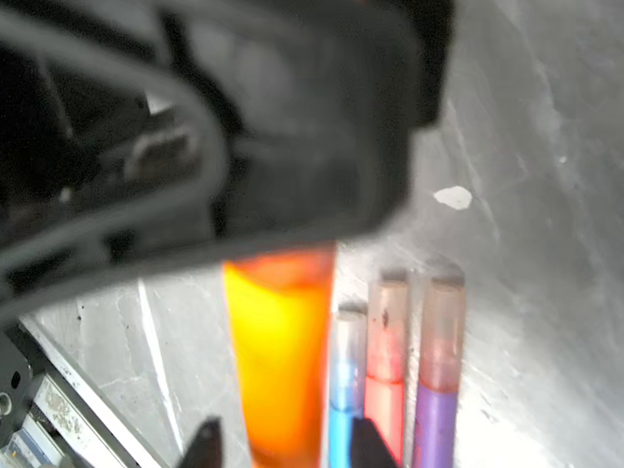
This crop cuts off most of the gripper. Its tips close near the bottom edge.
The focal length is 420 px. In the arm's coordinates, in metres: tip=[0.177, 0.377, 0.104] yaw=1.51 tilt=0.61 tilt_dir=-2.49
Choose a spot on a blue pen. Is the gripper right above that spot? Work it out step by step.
Blue pen: pixel (349, 340)
Spot straight below the gripper: (369, 324)
Error right in the picture ≈ -0.007 m
Error up in the picture ≈ -0.004 m
Picture right, in the arm's axes = (cos(yaw), sin(yaw)) = (cos(1.51), sin(1.51)) = (0.061, 0.998)
Picture up, in the arm's axes = (-sin(yaw), cos(yaw)) = (-0.998, 0.061)
Move = error right × picture right + error up × picture up = -0.007 × (0.061, 0.998) + (-0.004) × (-0.998, 0.061) = (0.004, -0.007) m
Target = tip + move = (0.177, 0.377) + (0.004, -0.007) = (0.181, 0.370) m
Length of the move = √(0.004² + (-0.007)²) = 0.008 m
Lined up (within 0.02 m)? 0.008 < 0.02, so yes
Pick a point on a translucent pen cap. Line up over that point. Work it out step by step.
Translucent pen cap: pixel (440, 350)
Spot straight below the gripper: (369, 324)
Error right in the picture ≈ 0.029 m
Error up in the picture ≈ -0.002 m
Picture right, in the arm's axes = (cos(yaw), sin(yaw)) = (cos(1.51), sin(1.51)) = (0.061, 0.998)
Picture up, in the arm's axes = (-sin(yaw), cos(yaw)) = (-0.998, 0.061)
Move = error right × picture right + error up × picture up = 0.029 × (0.061, 0.998) + (-0.002) × (-0.998, 0.061) = (0.004, 0.029) m
Target = tip + move = (0.177, 0.377) + (0.004, 0.029) = (0.181, 0.406) m
Length of the move = √(0.004² + 0.029²) = 0.029 m
Already lined up (within 0.02 m)? 0.029 ≥ 0.02, so no
